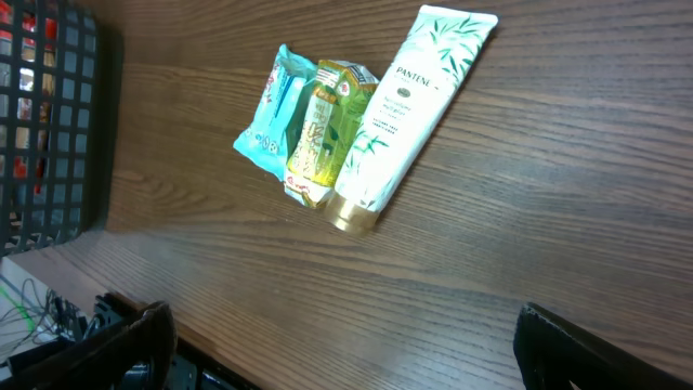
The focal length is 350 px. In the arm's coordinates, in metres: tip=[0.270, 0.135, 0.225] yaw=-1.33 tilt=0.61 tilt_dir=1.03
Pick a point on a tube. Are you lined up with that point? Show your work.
Tube: pixel (406, 103)
Where the gripper would land if it went straight down: (466, 231)
Gap right in the image ≈ -0.045 m
Gap up in the image ≈ 0.109 m
Image right, in the arm's axes = (cos(yaw), sin(yaw)) = (cos(-1.33), sin(-1.33)) = (0.238, -0.971)
Image up, in the arm's axes = (-sin(yaw), cos(yaw)) = (0.971, 0.238)
Move = gap right × image right + gap up × image up = -0.045 × (0.238, -0.971) + 0.109 × (0.971, 0.238) = (0.095, 0.070) m
New position = tip + move = (0.270, 0.135) + (0.095, 0.070) = (0.365, 0.205) m
Length of the move = √(0.095² + 0.070²) = 0.118 m
Lined up (within 0.02 m)? 0.118 ≥ 0.02, so no
